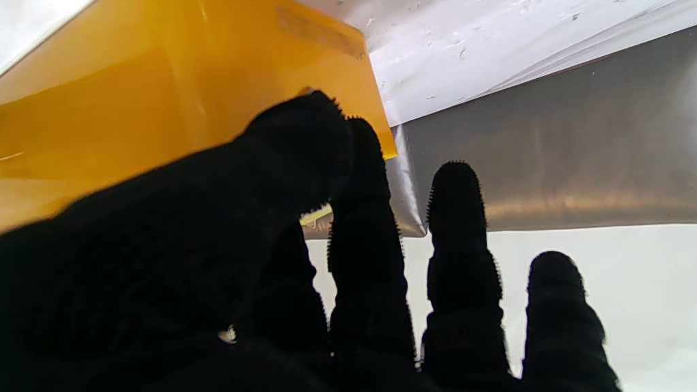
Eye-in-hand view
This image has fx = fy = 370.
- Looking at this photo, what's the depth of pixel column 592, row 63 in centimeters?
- 38.4 centimetres
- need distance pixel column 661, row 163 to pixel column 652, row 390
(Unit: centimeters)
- 25.6 centimetres
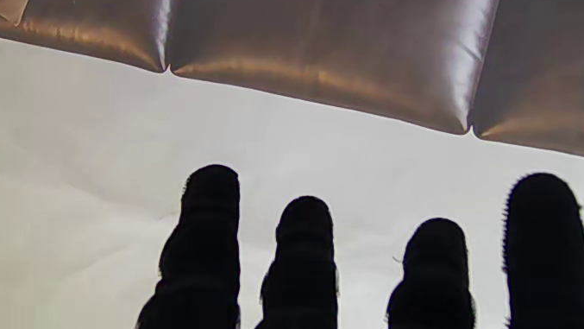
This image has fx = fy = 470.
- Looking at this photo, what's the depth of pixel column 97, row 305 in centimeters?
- 67.0 centimetres
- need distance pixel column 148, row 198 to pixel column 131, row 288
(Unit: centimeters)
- 12.8 centimetres
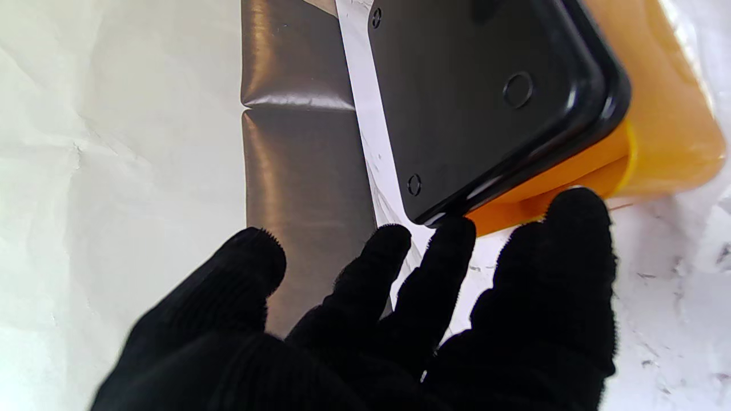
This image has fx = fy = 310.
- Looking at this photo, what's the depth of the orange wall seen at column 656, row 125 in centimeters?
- 10.0 centimetres
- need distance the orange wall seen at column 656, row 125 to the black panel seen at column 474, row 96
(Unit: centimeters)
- 5.9 centimetres
